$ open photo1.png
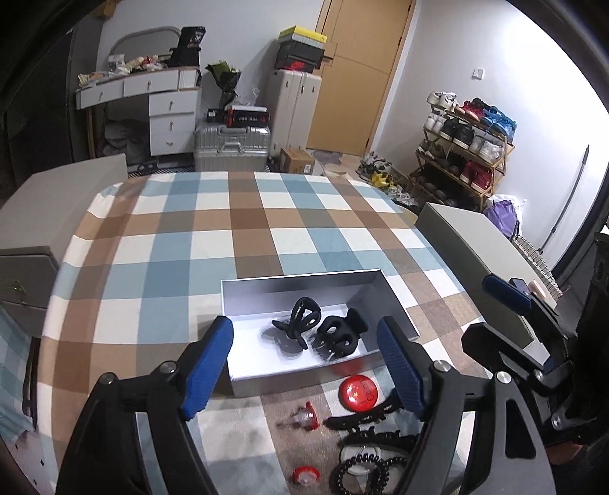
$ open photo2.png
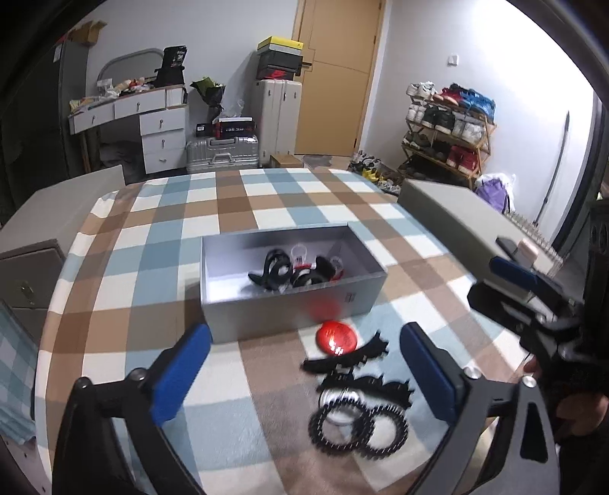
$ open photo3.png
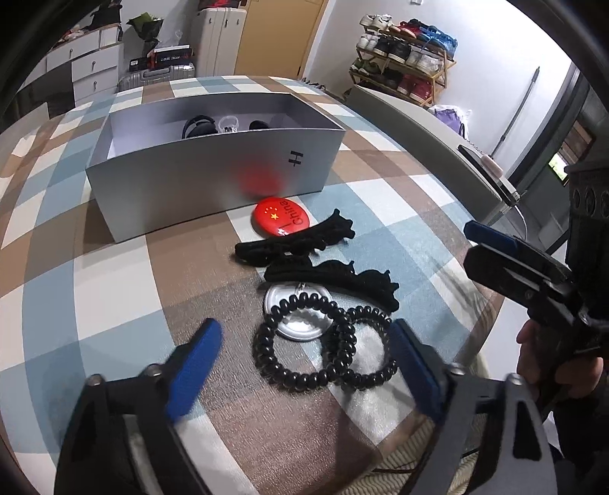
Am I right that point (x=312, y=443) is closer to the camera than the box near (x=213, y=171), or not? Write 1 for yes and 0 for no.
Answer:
1
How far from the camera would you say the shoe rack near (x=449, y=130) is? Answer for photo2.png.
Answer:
~111.3 centimetres
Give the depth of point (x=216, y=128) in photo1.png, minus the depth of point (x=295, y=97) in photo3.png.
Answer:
95.0 centimetres
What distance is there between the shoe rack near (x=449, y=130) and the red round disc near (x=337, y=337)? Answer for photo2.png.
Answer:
~154.8 centimetres
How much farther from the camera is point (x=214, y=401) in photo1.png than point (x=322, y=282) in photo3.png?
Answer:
3.5 centimetres
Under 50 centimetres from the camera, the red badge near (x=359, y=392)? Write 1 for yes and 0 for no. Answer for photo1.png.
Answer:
1
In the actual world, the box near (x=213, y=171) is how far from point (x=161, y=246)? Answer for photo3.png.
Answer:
~6.0 centimetres
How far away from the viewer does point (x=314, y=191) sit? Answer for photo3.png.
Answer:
~20.3 centimetres
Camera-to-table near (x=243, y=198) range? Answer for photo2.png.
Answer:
~44.4 centimetres
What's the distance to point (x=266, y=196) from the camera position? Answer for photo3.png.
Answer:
~17.7 centimetres
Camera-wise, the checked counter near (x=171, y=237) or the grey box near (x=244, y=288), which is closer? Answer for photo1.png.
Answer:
the grey box
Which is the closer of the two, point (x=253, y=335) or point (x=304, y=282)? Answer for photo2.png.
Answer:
point (x=253, y=335)
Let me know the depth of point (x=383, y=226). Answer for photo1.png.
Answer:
~47.4 centimetres
